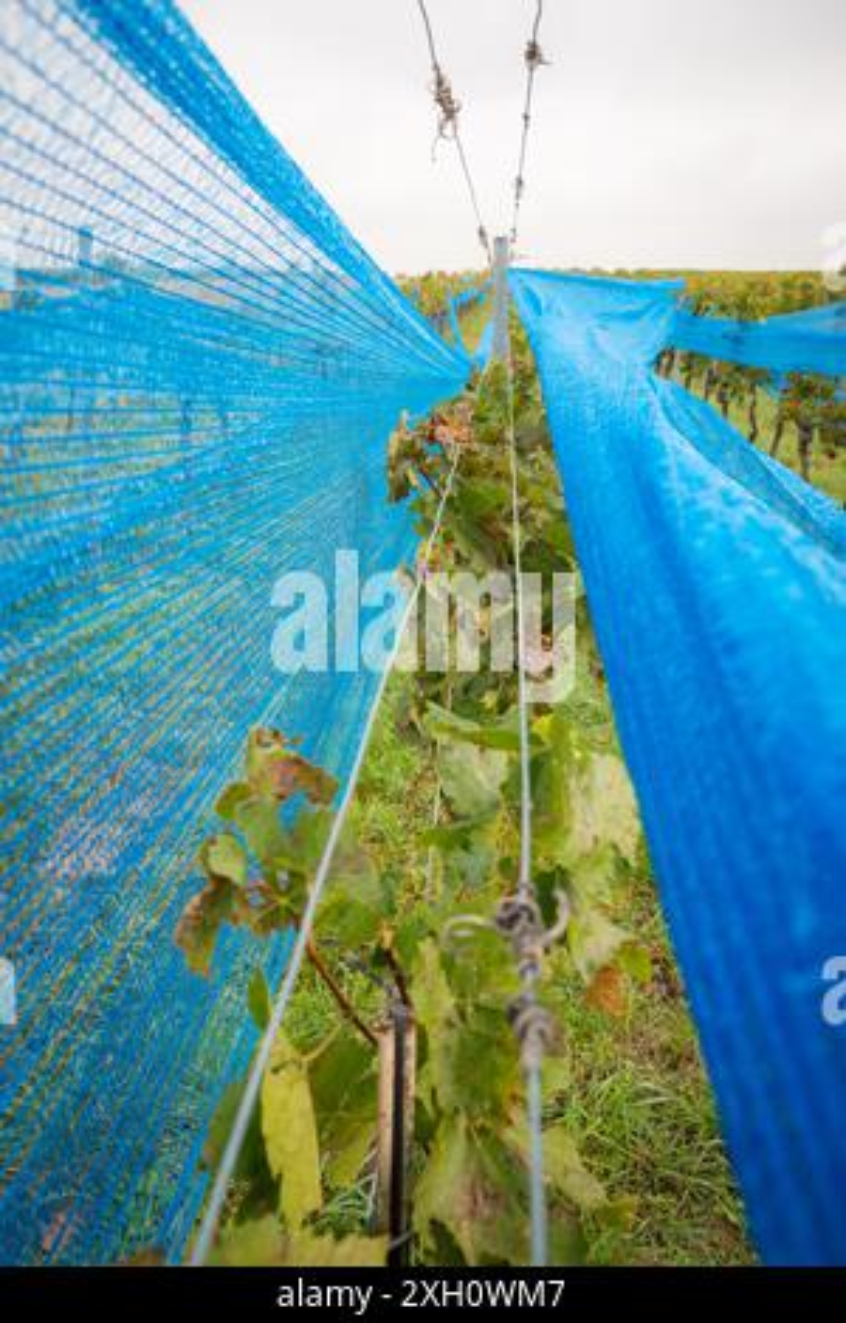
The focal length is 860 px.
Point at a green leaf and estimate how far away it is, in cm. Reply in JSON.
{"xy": [291, 1132], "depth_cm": 51.4}
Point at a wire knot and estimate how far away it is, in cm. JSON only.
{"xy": [528, 929], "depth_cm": 40.3}
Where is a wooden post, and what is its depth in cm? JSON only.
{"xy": [396, 1129], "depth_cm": 51.4}
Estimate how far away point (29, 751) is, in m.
0.606
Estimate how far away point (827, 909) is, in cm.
34.6
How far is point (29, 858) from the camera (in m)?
0.606
